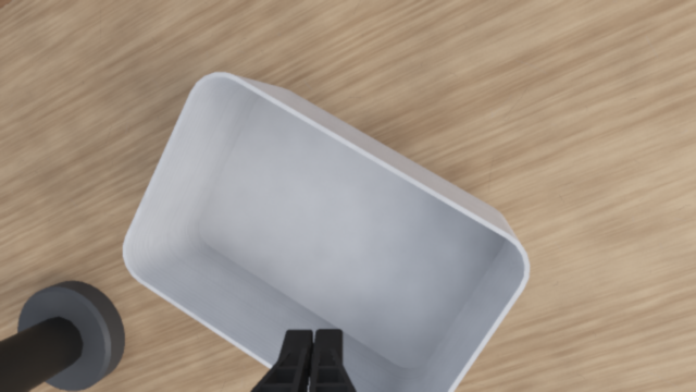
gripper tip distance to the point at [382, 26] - 23.5 centimeters.
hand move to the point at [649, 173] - Right by 20.2 centimeters, up by 4.2 centimeters, forward by 15.0 centimeters.
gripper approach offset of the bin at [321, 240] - 19.4 centimeters.
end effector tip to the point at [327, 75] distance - 22.3 centimeters.
